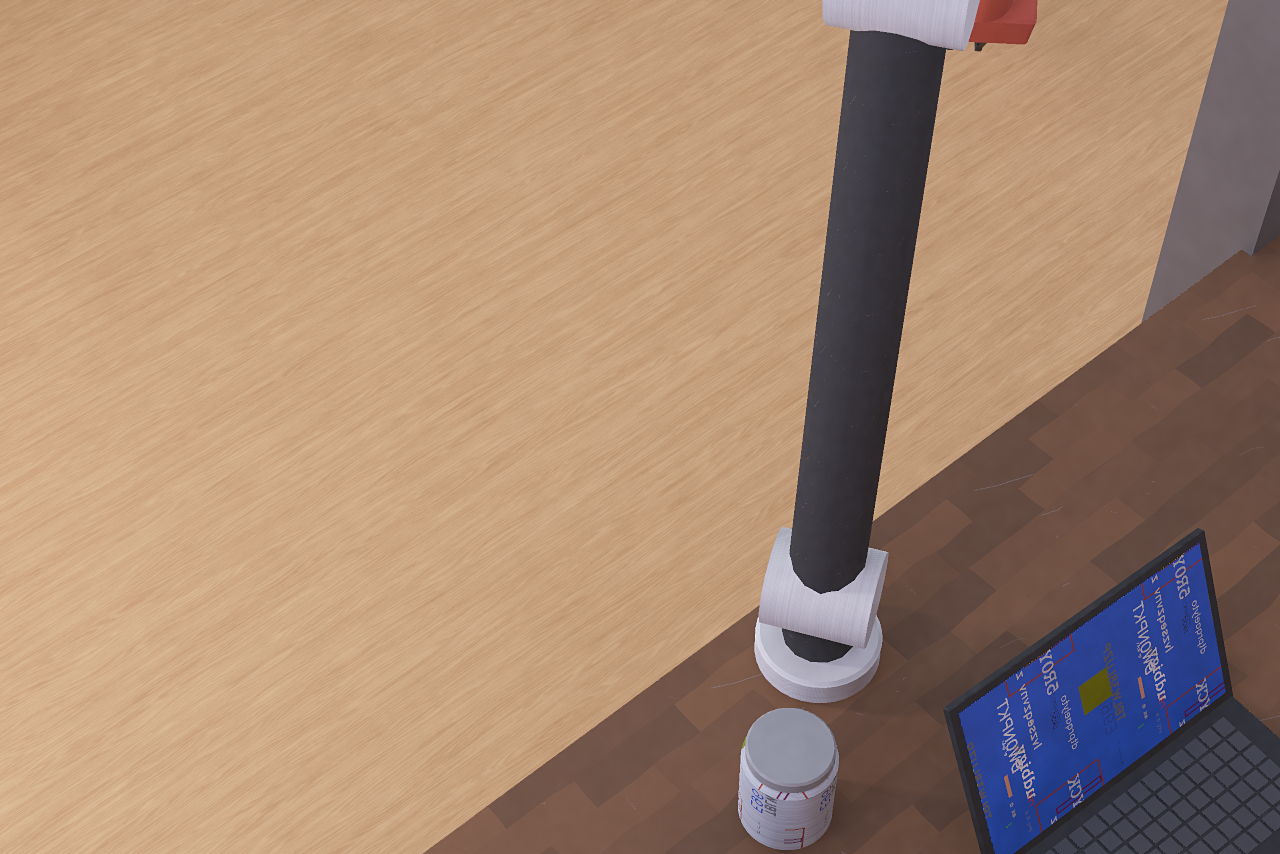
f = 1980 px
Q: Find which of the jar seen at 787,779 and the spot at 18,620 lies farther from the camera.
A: the spot at 18,620
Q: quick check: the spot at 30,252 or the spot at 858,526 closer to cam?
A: the spot at 858,526
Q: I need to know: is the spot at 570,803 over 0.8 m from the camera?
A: yes
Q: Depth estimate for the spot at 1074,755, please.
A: 1.79 m
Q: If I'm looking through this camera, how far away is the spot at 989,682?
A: 1.70 m
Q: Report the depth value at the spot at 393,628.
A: 2.84 m
